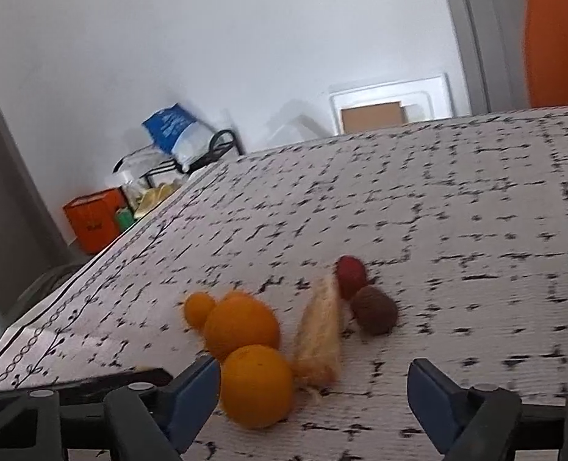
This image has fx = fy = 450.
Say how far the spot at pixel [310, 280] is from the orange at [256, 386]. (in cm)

I'd say 11.2 centimeters.

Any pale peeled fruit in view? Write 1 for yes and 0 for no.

1

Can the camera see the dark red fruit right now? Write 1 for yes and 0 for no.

1

